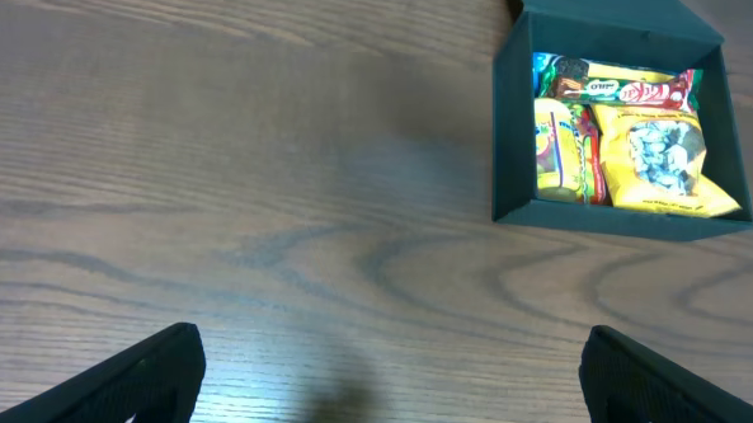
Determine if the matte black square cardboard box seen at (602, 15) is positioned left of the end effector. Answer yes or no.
No.
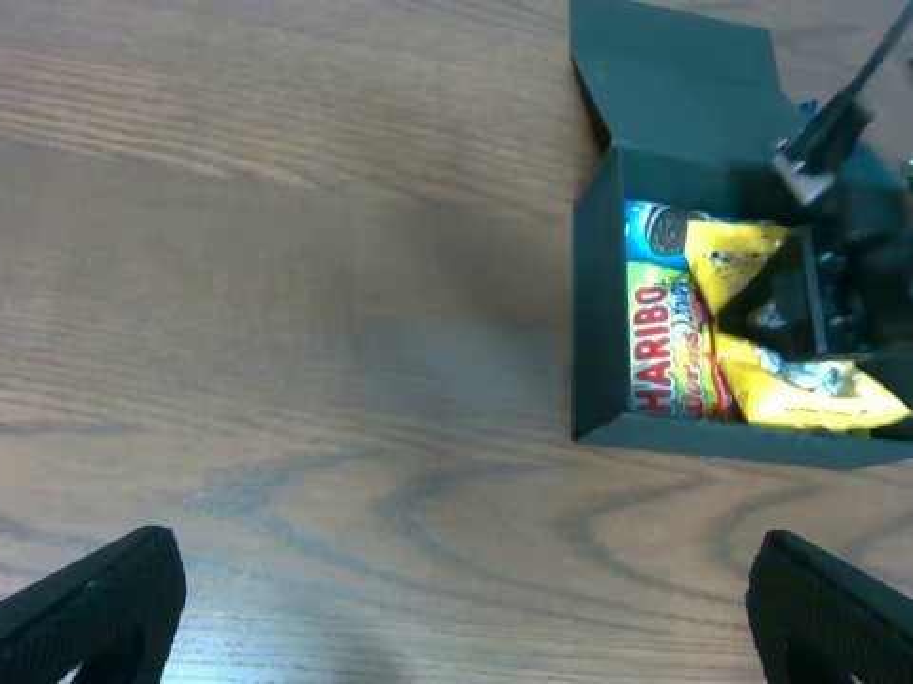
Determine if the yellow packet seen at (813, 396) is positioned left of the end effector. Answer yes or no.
No.
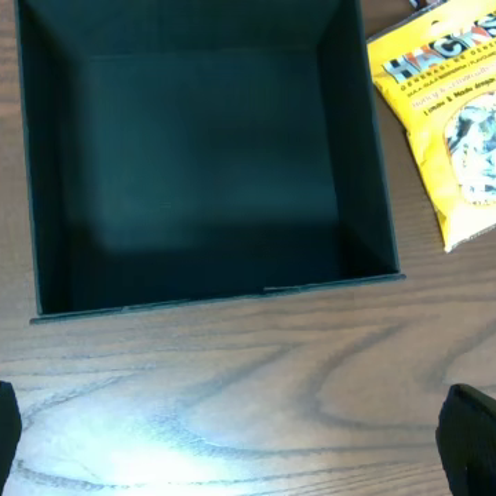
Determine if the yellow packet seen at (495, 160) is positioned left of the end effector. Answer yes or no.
No.
